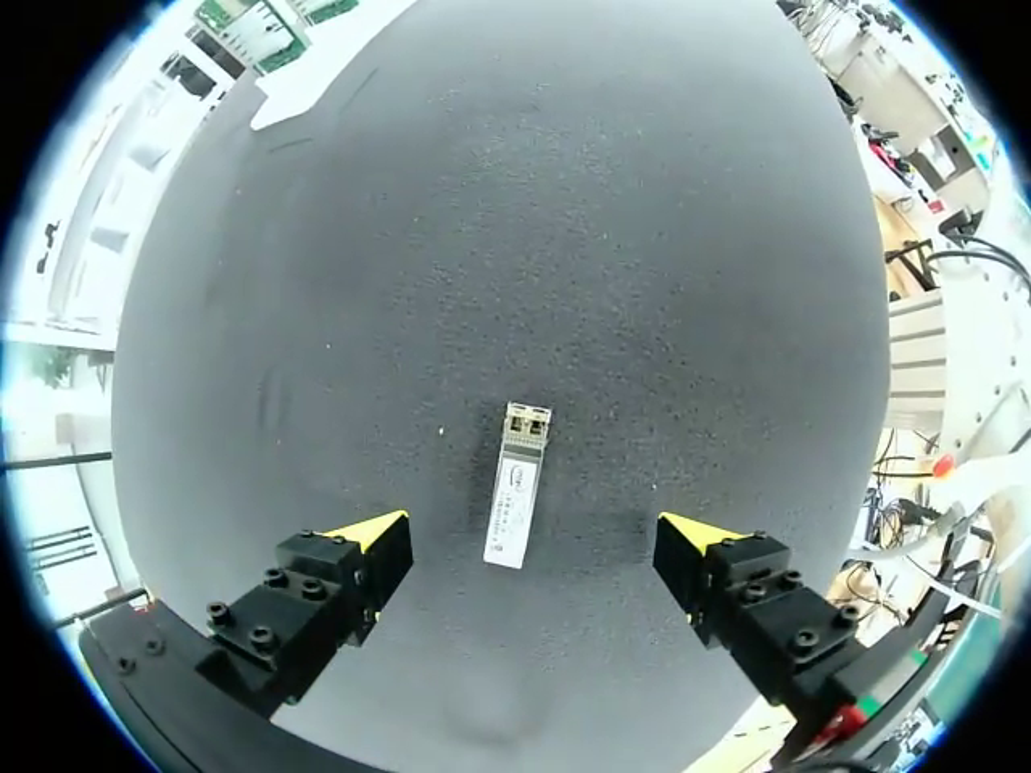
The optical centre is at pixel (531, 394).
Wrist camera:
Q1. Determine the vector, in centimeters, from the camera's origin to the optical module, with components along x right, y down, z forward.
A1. (-0.5, 2.9, 10.4)

